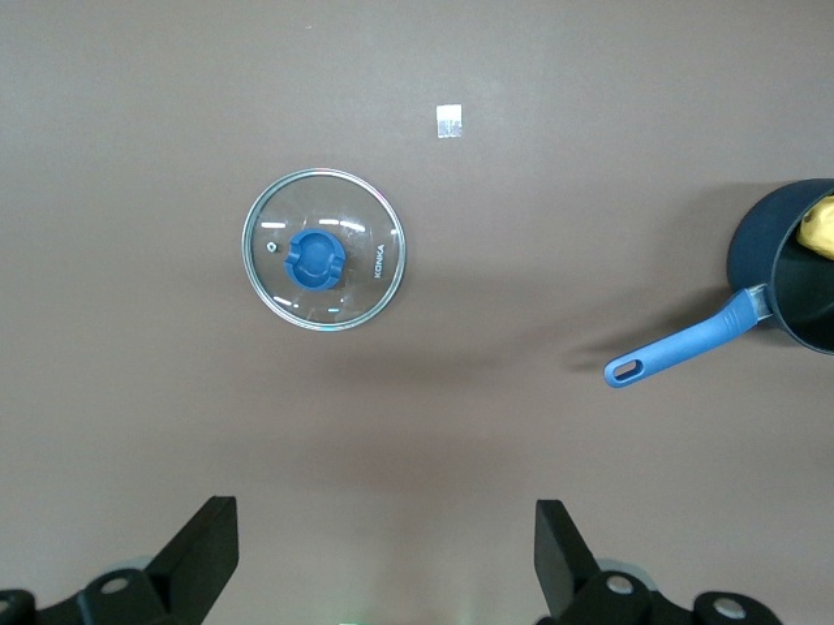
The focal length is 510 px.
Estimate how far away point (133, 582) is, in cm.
10.4
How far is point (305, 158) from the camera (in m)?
0.512
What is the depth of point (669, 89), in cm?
49.5
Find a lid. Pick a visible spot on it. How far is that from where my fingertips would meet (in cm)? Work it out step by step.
Where the fingertips would meet: at (389, 508), depth ~ 16.4 cm
Lid: at (322, 233), depth ~ 48.2 cm
Forward = object depth - fingertip depth = 48.2 - 16.4 = 31.8 cm
Right of the fingertips ~ -8.4 cm
Down from the fingertips ~ -14.3 cm
Total distance = sqrt(forward**2 + right**2 + down**2) = sqrt(31.8**2 + (-8.4)**2 + (-14.3)**2) = 35.9 cm
